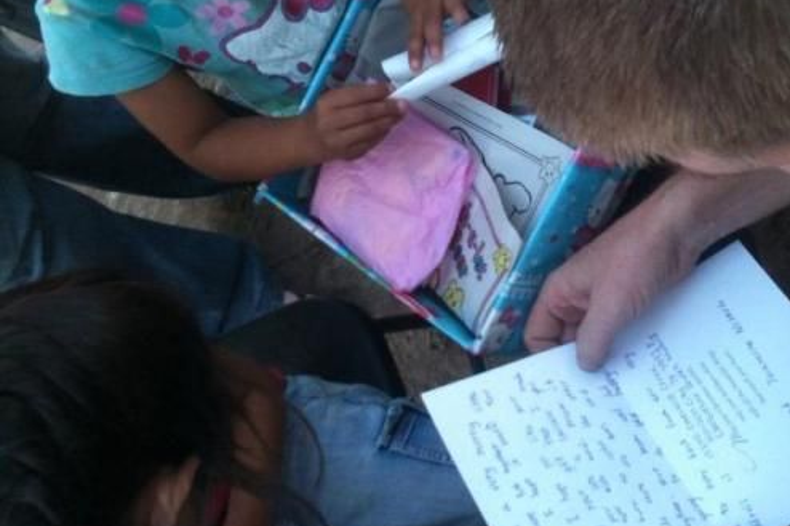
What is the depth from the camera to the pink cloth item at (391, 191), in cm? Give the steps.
Edges: (450, 135), (351, 253)
Physical size across the view ≈ 18.2 cm
Size in the image = sqrt((450 - 351)^2 + (253 - 135)^2) = 154 px
Focal length ≈ 1090 px
Depth = focal length * physical size / size in the image = 1090 * 18.2 / 154 = 128.8 cm
